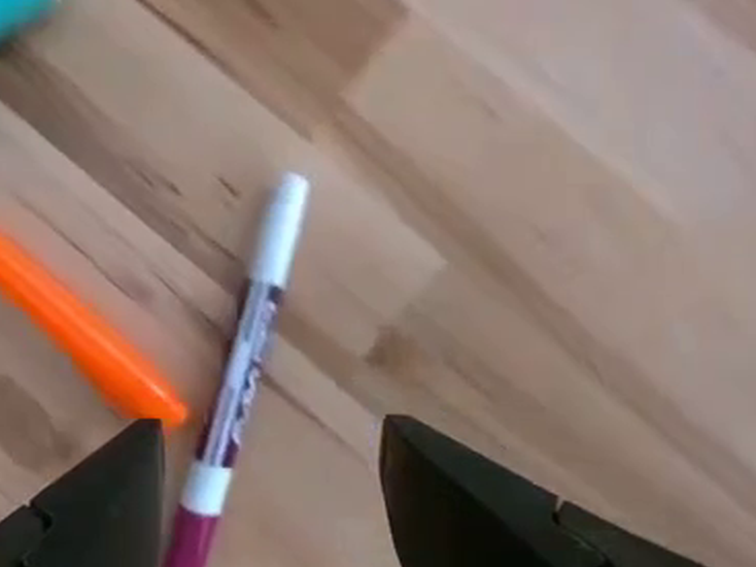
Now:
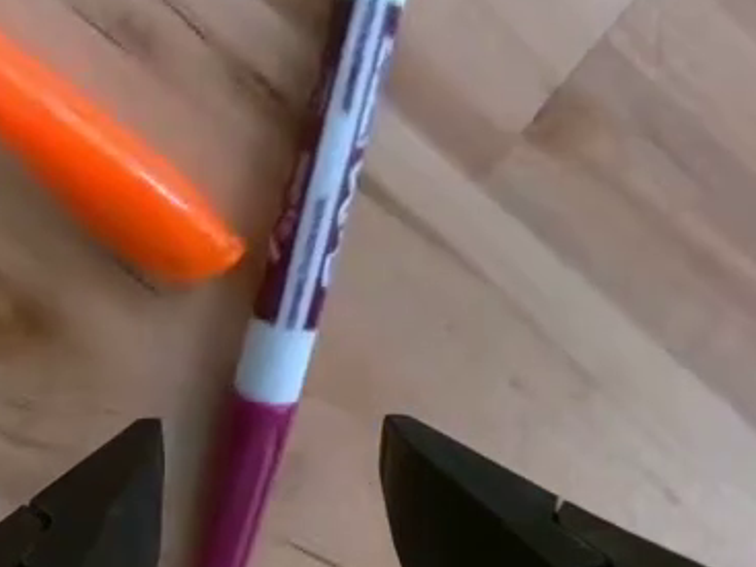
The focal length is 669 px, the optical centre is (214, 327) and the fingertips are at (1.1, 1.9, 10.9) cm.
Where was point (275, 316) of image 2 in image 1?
[203, 456]
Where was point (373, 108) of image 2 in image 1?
[265, 339]
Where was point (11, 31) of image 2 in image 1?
[71, 285]
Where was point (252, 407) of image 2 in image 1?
[190, 517]
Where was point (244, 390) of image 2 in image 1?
[186, 505]
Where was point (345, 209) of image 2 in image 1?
[247, 394]
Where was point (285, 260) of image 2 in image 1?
[210, 422]
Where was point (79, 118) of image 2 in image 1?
[96, 331]
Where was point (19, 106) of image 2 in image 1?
[62, 320]
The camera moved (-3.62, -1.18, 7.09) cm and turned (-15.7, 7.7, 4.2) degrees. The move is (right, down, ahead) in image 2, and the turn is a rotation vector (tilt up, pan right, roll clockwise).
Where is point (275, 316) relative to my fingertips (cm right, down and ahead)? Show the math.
Same point in image 1: (203, 456)
Lens distortion: small
With the camera's turn undone = (203, 456) rotated by (15.7, -7.7, -4.2) degrees = (115, 275)
Disparity in x = 115 - 275 = -160 px
Pixels from centre = 115 - 214 = -99 px
Depth = (focal length * move right - pixels from centre * move ahead) / disparity = (669 * (-3.62) - (-99) * 7.09) / (-160) = (-2421.78 - (-701.91)) / (-160) = -1719.87 / (-160) = 10.7 cm
Right of the camera = (x - centre x) * depth / focal length = (275 - 214) * 10.7 / 669 = 1.0 cm
Down from the camera = (y - centre y) * depth / focal length = (316 - 327) * 10.7 / 669 = -0.2 cm
Offset = (right, down, depth) - fingertips = (1.0, -0.2, 10.7) - (1.1, 1.9, 10.9) = (-0.1, -2.1, -0.2) cm
Between the fingers? no
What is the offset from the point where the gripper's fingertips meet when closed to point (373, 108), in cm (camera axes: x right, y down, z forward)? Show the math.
Same point in image 1: (265, 339)
Lens distortion: small
With the camera's turn undone = (265, 339) rotated by (15.7, -7.7, -4.2) degrees = (168, 151)
Disparity in x = 168 - 373 = -205 px
Pixels from centre = 168 - 214 = -46 px
Depth = (focal length * move right - pixels from centre * move ahead) / disparity = (669 * (-3.62) - (-46) * 7.09) / (-205) = (-2421.78 - (-326.14)) / (-205) = -2095.64 / (-205) = 10.2 cm
Right of the camera = (x - centre x) * depth / focal length = (373 - 214) * 10.2 / 669 = 2.4 cm
Down from the camera = (y - centre y) * depth / focal length = (108 - 327) * 10.2 / 669 = -3.3 cm
Offset = (right, down, depth) - fingertips = (2.4, -3.3, 10.2) - (1.1, 1.9, 10.9) = (1.3, -5.2, -0.7) cm
Between the fingers? no
